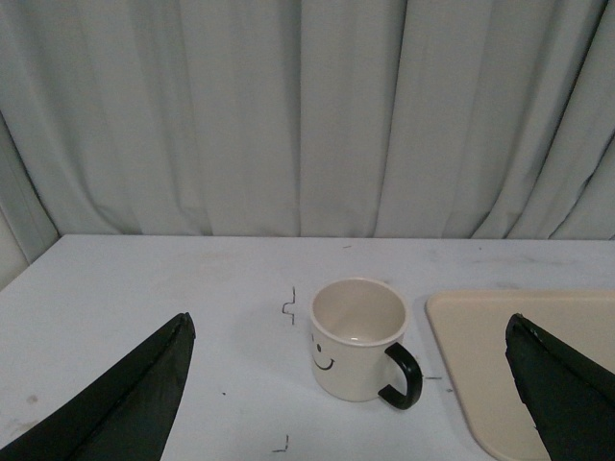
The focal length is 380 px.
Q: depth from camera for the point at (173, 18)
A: 44.2 cm.
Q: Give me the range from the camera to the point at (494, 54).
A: 45.8 cm.
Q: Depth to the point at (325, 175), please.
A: 54.8 cm.
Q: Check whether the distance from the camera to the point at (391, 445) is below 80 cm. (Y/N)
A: Y.
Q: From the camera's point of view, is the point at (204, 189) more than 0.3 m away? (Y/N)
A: Y.
